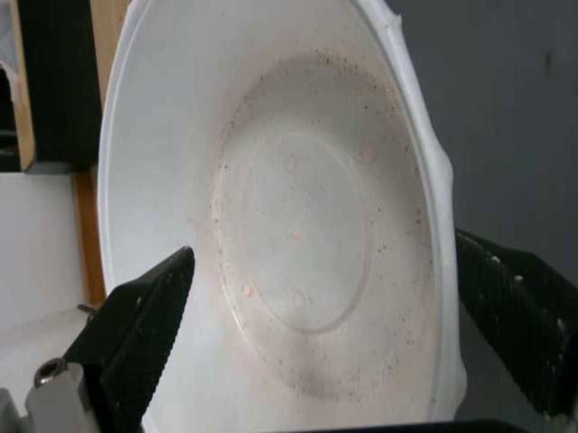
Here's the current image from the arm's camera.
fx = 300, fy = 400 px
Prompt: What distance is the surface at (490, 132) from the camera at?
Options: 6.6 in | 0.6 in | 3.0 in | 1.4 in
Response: 6.6 in

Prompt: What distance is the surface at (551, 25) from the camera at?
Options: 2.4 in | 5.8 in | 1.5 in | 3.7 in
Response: 5.8 in

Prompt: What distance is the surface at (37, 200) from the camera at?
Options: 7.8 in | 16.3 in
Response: 16.3 in

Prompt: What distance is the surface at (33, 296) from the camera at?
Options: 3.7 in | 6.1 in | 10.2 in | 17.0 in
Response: 17.0 in

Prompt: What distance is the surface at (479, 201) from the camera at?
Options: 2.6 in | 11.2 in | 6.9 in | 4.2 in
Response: 6.9 in

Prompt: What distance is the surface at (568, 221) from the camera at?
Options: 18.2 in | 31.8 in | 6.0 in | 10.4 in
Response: 6.0 in

